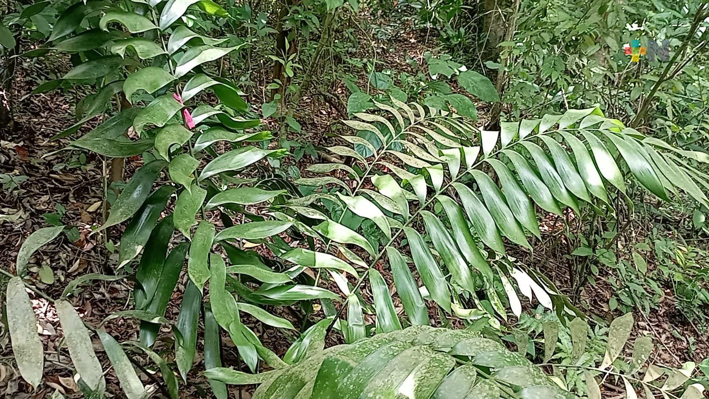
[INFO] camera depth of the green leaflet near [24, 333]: 107 centimetres
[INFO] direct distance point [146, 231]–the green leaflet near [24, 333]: 37 centimetres
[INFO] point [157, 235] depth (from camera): 140 centimetres
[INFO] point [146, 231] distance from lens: 138 centimetres
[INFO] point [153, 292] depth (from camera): 137 centimetres
